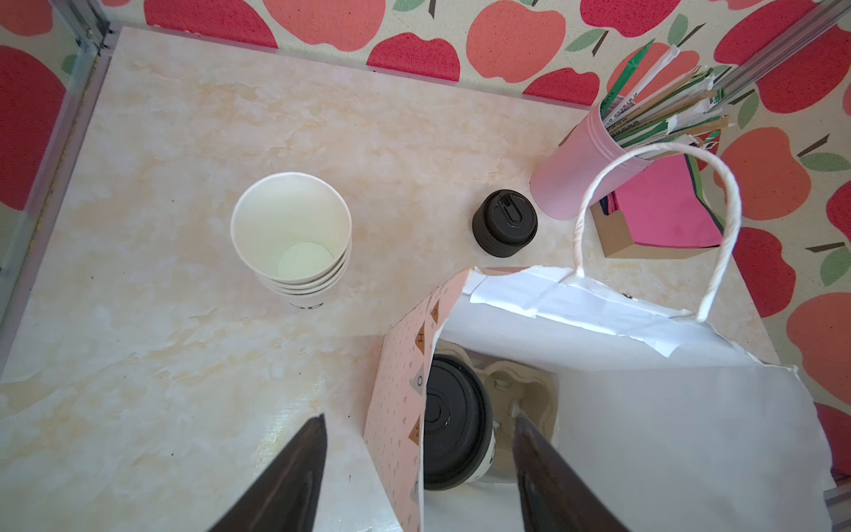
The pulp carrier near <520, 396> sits 12.7 in from the gripper's fingertips.
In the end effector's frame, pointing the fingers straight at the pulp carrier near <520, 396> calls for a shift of 5.0 in to the right and 8.7 in down.
